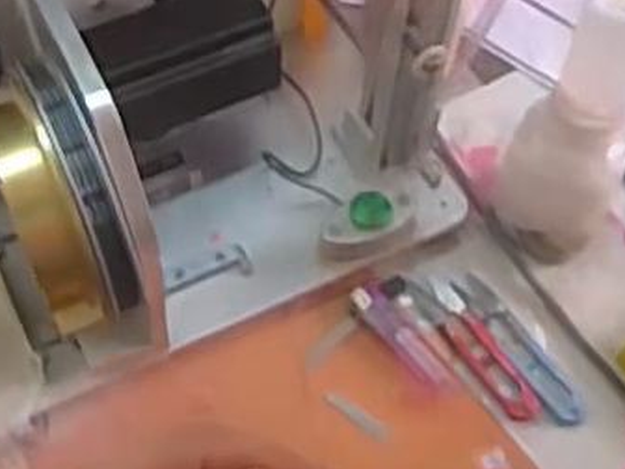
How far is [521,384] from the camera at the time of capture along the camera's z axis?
0.59m

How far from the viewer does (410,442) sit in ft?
1.86

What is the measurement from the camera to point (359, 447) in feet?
1.85

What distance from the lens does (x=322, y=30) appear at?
0.68 meters

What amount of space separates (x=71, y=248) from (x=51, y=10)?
10.3 cm

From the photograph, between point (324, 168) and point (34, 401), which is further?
point (324, 168)

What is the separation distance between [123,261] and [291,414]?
0.586 ft

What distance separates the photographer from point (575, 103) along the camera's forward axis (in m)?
0.53

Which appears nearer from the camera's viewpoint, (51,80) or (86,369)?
(51,80)

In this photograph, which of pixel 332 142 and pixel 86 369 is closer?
pixel 86 369

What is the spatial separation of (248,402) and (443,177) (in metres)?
0.18

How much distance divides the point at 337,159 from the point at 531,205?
119 mm

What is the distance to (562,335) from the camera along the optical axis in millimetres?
608

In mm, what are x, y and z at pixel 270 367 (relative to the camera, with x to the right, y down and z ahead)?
(-23, 74, 581)

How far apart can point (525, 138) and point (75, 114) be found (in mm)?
260

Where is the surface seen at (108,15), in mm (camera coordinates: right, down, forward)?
(-115, -124, 580)

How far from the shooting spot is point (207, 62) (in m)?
0.56

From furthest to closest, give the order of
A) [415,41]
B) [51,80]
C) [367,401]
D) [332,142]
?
[332,142]
[367,401]
[415,41]
[51,80]

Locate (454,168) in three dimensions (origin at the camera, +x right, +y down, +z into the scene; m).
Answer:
(0.086, -0.040, 0.639)

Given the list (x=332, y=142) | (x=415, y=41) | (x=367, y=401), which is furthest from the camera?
(x=332, y=142)

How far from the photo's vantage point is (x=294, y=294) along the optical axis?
59.6cm

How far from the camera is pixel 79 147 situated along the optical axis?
0.41 m

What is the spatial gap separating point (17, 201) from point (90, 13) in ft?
0.61
